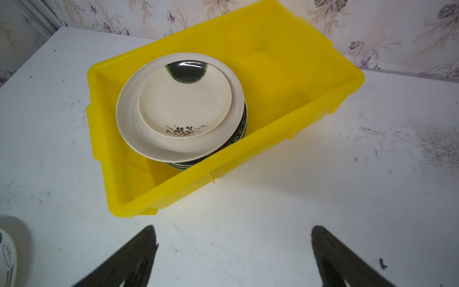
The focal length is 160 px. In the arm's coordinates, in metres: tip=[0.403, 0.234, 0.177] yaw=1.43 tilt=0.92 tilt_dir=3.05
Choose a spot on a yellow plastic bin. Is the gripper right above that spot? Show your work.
Yellow plastic bin: pixel (273, 62)
Going straight down, the gripper lands at: (237, 229)
Offset right in the picture ≈ 0.090 m
Offset up in the picture ≈ 0.324 m
Picture right, in the arm's axes = (cos(yaw), sin(yaw)) = (cos(1.43), sin(1.43)) = (0.140, 0.990)
Picture up, in the arm's axes = (-sin(yaw), cos(yaw)) = (-0.990, 0.140)
Move = offset right × picture right + offset up × picture up = 0.090 × (0.140, 0.990) + 0.324 × (-0.990, 0.140) = (-0.308, 0.134) m
Target = tip + move = (0.403, 0.234) + (-0.308, 0.134) = (0.095, 0.368) m
Distance to move = √((-0.308)² + 0.134²) = 0.336 m
Lined up (within 0.02 m)? 0.336 ≥ 0.02, so no
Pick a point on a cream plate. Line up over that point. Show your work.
Cream plate: pixel (183, 104)
Going straight down, the gripper lands at: (237, 229)
Offset right in the picture ≈ -0.087 m
Offset up in the picture ≈ 0.180 m
Picture right, in the arm's axes = (cos(yaw), sin(yaw)) = (cos(1.43), sin(1.43)) = (0.140, 0.990)
Picture up, in the arm's axes = (-sin(yaw), cos(yaw)) = (-0.990, 0.140)
Move = offset right × picture right + offset up × picture up = -0.087 × (0.140, 0.990) + 0.180 × (-0.990, 0.140) = (-0.190, -0.061) m
Target = tip + move = (0.403, 0.234) + (-0.190, -0.061) = (0.213, 0.173) m
Distance to move = √((-0.190)² + (-0.061)²) = 0.200 m
Lined up already (within 0.02 m)? 0.200 ≥ 0.02, so no
